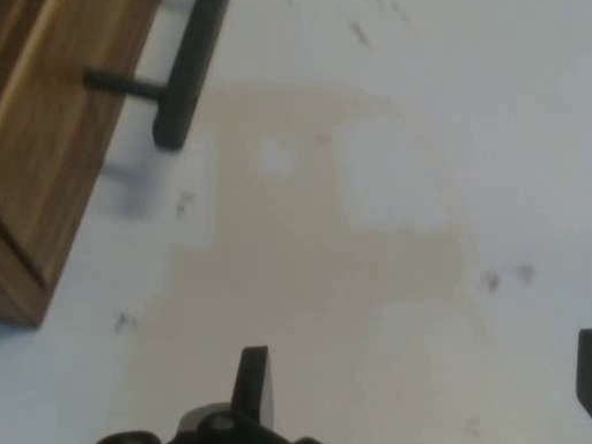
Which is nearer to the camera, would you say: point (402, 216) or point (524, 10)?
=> point (402, 216)
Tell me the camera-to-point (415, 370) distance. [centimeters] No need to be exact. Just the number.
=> 36
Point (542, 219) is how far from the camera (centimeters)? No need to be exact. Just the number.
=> 41
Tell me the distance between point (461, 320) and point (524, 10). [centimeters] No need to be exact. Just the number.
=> 23
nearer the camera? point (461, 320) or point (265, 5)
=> point (461, 320)
